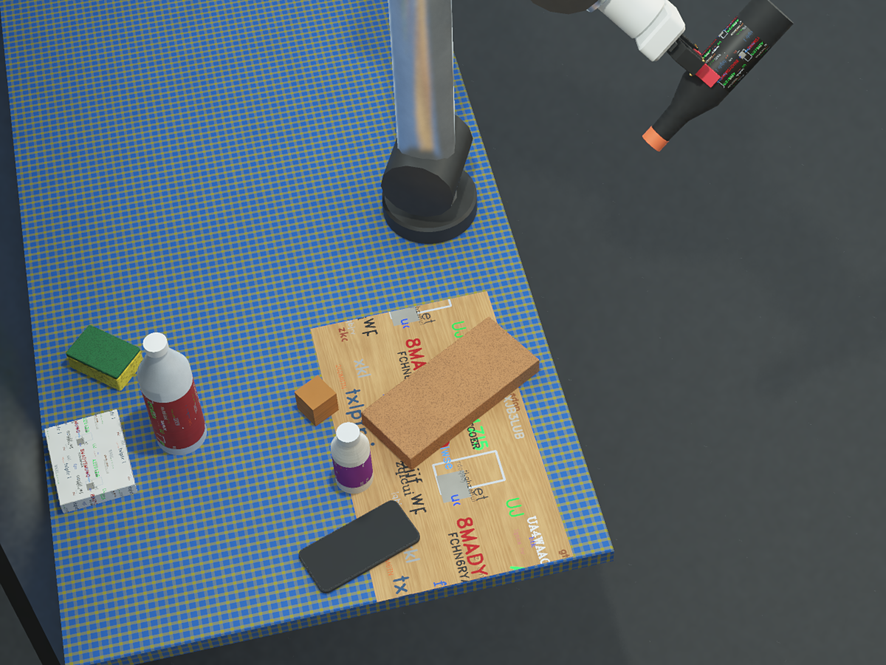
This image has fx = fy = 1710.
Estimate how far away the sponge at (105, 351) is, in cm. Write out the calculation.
Actual span ≈ 6.3 cm
Endpoints: (93, 377), (113, 336)
Apparent span = √((113 - 93)² + (377 - 336)²) = 46 px
Distance = focal length × actual span / apparent span = 1710 × 6.3 / 46 = 234.2 cm
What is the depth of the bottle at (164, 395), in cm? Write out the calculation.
Actual span ≈ 6.7 cm
Endpoints: (144, 401), (195, 386)
Apparent span = √((195 - 144)² + (401 - 386)²) = 53 px
Distance = focal length × actual span / apparent span = 1710 × 6.7 / 53 = 216.2 cm
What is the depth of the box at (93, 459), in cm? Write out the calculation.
Actual span ≈ 9.9 cm
Endpoints: (53, 470), (127, 451)
Apparent span = √((127 - 53)² + (470 - 451)²) = 76 px
Distance = focal length × actual span / apparent span = 1710 × 9.9 / 76 = 222.8 cm
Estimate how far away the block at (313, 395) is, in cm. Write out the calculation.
Actual span ≈ 5.4 cm
Endpoints: (305, 384), (328, 416)
Apparent span = √((328 - 305)² + (416 - 384)²) = 39 px
Distance = focal length × actual span / apparent span = 1710 × 5.4 / 39 = 236.8 cm
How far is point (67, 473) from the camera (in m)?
2.257
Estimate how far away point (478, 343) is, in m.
2.350
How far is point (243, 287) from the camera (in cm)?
245.9
